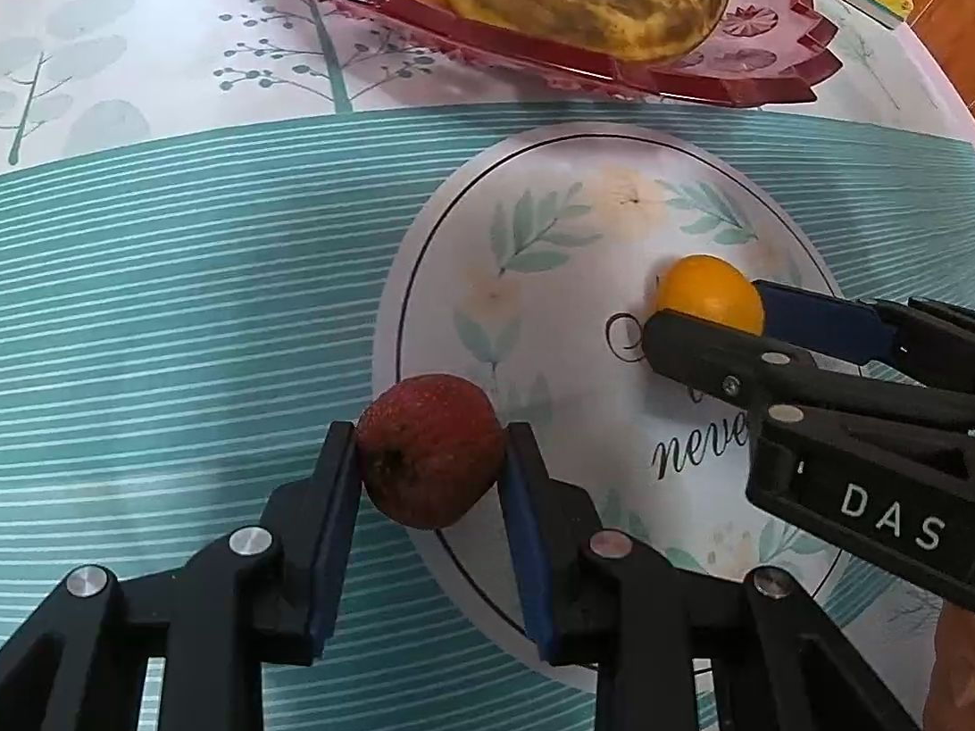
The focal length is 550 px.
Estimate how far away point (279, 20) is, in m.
0.202
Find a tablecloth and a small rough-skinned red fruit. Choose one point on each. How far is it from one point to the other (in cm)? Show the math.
Tablecloth: pixel (66, 321), depth ≈ 14.0 cm
Small rough-skinned red fruit: pixel (429, 449), depth ≈ 10.4 cm
Difference across the image ≈ 11.0 cm
Depth difference = 14.0 - 10.4 = 3.6 cm
Total distance = sqrt(difference across the image^2 + depth difference^2) = sqrt(11.0^2 + 3.6^2) = 11.6 cm
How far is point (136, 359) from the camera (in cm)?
13.9
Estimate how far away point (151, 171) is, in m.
0.164
